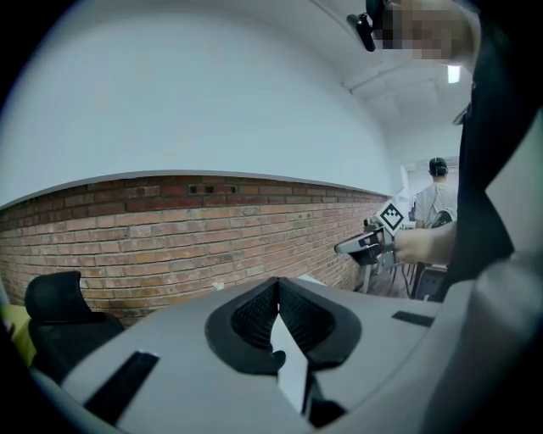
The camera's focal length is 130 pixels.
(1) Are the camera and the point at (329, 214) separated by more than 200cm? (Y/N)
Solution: N
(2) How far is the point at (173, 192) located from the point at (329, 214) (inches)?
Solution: 43.4in
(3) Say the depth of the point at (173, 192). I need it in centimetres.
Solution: 49.5cm
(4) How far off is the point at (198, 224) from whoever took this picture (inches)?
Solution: 22.1in
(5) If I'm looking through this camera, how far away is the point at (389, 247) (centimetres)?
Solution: 24.5cm
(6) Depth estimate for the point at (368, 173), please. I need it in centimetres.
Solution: 124.7cm
